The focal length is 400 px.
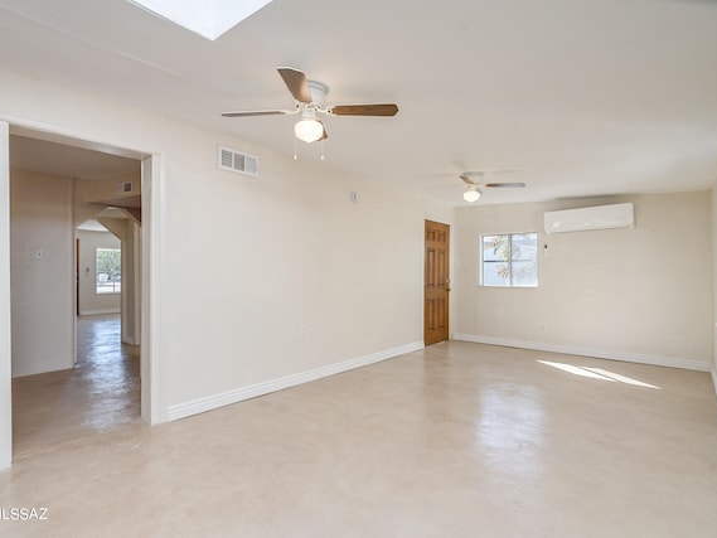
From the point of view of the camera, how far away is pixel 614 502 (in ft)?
7.51

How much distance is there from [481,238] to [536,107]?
4.60 metres

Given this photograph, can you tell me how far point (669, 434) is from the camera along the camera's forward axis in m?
3.28

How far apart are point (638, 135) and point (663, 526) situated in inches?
116

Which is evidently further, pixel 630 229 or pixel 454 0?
pixel 630 229

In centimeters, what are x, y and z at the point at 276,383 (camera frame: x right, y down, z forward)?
(-87, 120, 418)

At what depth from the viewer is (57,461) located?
2552 millimetres

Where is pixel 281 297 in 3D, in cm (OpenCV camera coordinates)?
(-83, 31, 426)

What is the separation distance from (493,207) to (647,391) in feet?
12.2

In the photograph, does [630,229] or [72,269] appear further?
[630,229]

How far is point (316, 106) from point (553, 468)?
2.81 m

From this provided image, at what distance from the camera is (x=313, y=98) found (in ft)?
8.72

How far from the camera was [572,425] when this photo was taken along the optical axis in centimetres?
342

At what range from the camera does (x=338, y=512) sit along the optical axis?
2109mm

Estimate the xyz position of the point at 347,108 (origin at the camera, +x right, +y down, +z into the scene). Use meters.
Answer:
(-0.08, -1.01, 2.53)

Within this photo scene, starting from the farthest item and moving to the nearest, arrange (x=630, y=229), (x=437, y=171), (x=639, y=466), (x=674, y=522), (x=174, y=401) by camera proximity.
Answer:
(x=630, y=229) → (x=437, y=171) → (x=174, y=401) → (x=639, y=466) → (x=674, y=522)

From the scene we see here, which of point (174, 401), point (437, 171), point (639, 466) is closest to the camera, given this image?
point (639, 466)

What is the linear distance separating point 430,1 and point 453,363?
468 cm

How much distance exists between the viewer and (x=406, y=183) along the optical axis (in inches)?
221

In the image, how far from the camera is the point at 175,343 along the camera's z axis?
3.33 metres

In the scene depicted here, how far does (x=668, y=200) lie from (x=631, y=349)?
2161 mm

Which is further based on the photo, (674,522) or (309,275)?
(309,275)

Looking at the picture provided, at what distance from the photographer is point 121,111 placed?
2.99 meters
